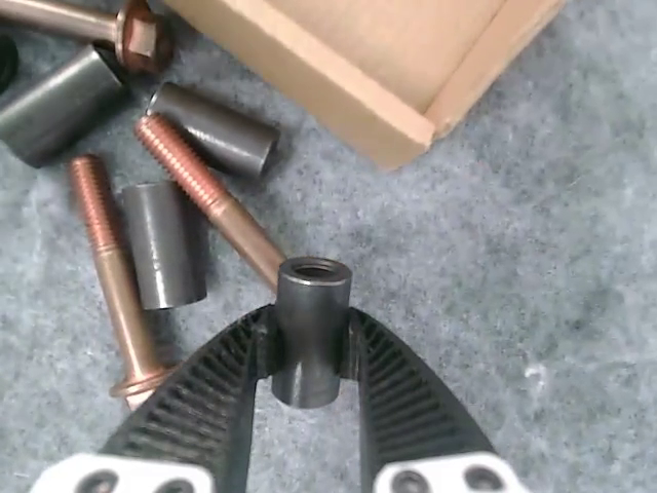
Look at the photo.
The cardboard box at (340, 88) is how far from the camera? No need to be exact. 10cm
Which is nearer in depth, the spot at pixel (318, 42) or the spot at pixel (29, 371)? the spot at pixel (318, 42)
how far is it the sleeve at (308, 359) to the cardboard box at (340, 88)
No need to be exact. 6cm
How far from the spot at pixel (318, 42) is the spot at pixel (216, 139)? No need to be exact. 4cm
